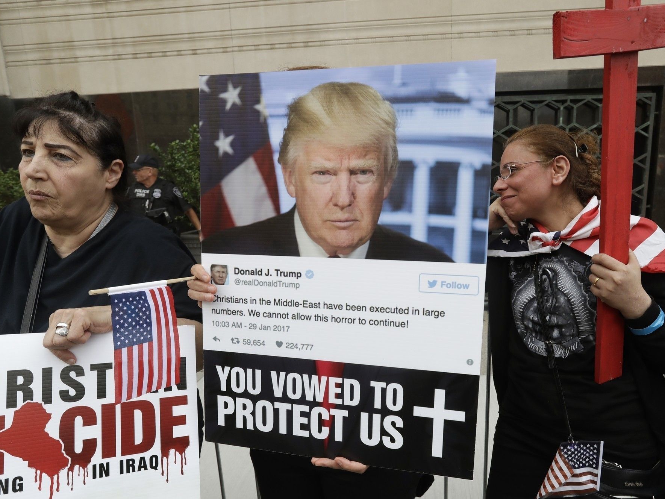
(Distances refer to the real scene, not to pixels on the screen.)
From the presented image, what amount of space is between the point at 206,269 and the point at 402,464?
2.91ft

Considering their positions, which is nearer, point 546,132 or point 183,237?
point 546,132

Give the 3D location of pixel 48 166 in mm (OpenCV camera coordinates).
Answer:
(-993, -289, 1662)

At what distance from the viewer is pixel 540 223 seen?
1.76 metres

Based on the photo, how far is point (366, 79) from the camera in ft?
4.46

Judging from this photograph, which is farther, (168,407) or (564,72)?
(564,72)

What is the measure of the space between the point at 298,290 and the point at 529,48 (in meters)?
6.80

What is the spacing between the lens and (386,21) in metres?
7.08

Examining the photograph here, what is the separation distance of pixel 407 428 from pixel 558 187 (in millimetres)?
1056

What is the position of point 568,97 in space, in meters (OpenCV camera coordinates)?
(3.48, -2.24, 6.68)

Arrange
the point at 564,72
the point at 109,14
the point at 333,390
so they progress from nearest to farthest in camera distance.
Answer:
the point at 333,390
the point at 564,72
the point at 109,14

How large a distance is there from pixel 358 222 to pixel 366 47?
262 inches

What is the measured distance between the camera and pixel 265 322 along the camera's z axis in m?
1.53

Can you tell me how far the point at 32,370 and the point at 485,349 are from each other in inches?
172

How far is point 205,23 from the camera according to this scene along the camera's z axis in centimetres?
766

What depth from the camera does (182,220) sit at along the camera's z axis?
300 inches

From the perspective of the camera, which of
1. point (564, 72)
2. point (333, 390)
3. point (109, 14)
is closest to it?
point (333, 390)

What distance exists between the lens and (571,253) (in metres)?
1.64

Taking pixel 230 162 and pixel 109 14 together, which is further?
pixel 109 14

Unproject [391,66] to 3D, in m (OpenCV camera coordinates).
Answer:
(0.18, -0.55, 1.38)

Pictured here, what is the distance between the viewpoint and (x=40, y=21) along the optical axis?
8.14m

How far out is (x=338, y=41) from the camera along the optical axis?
24.1 feet

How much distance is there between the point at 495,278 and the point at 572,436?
63 centimetres
